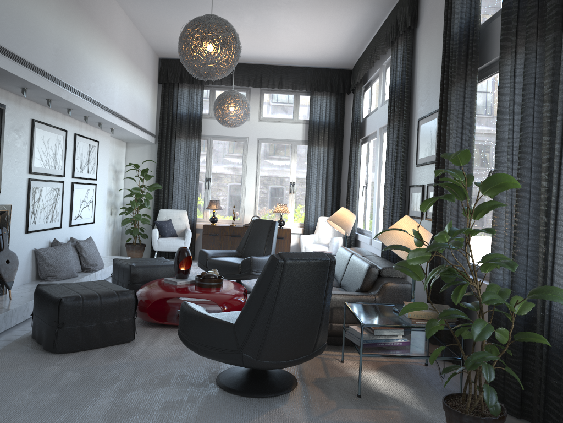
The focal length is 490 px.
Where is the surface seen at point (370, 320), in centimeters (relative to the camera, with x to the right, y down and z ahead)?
(52, 75, 283)

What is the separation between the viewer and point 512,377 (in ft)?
8.45

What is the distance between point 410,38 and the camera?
503 centimetres

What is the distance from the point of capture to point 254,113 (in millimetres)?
8209

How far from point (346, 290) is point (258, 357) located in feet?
5.79

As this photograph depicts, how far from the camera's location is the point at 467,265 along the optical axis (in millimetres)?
3284

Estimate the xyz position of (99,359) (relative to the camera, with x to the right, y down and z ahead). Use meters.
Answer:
(-1.17, 1.07, 3.12)

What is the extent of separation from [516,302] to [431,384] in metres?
1.18

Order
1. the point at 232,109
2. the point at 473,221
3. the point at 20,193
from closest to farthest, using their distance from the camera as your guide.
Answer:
the point at 473,221 → the point at 20,193 → the point at 232,109

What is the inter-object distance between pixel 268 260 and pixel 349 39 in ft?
16.5

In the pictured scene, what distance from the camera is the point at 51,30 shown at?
4085 millimetres

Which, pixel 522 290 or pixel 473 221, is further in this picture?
pixel 473 221

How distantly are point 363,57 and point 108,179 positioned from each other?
13.7ft

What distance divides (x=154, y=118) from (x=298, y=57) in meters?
2.54

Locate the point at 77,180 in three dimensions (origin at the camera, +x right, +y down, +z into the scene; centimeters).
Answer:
(-244, -13, 582)

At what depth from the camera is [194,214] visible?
8014 mm

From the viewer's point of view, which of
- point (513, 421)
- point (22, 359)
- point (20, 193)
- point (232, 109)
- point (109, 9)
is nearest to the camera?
point (513, 421)

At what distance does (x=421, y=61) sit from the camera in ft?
15.7

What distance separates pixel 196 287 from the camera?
161 inches

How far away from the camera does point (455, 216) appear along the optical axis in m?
3.44

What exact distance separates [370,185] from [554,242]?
4861 millimetres

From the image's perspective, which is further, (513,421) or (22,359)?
(22,359)

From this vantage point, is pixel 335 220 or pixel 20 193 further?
pixel 335 220
